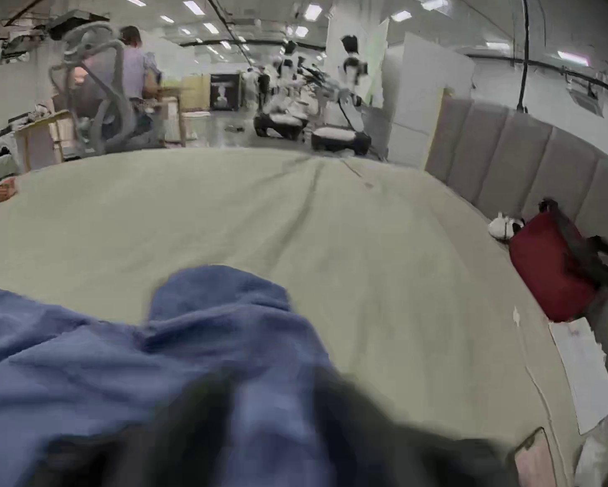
The estimated depth of point 453,135 from the camera is 61.5 cm.
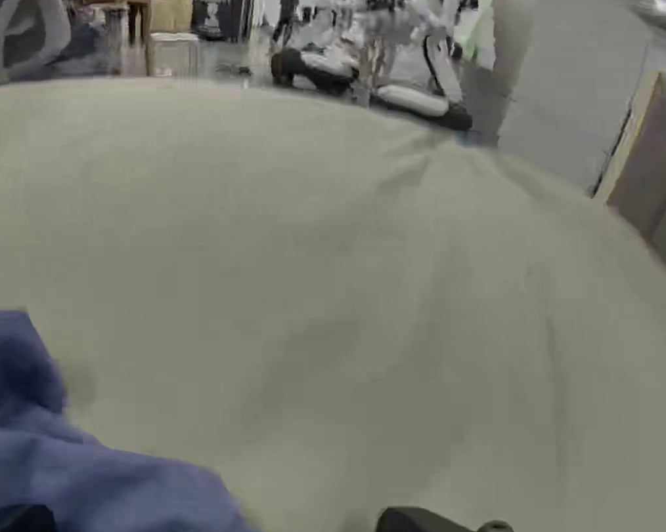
The estimated depth of point 460,130 from the camera is 218.8 cm.
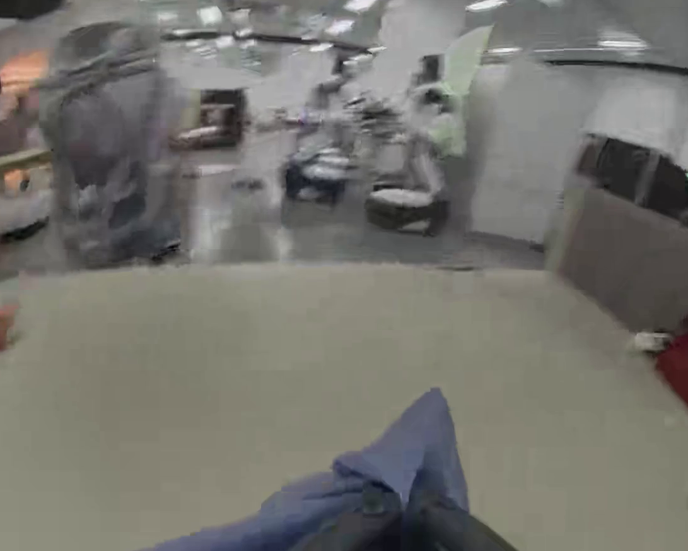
The estimated depth of point 483,185 from the camera is 279.5 cm.
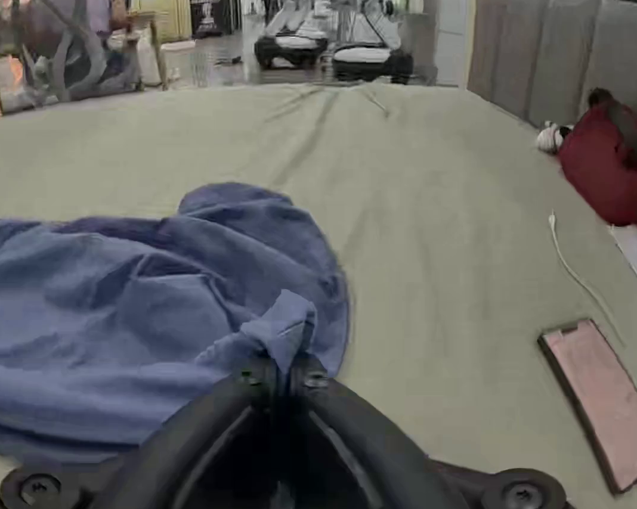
The estimated depth of point 454,132 from the camera is 59.4 cm.
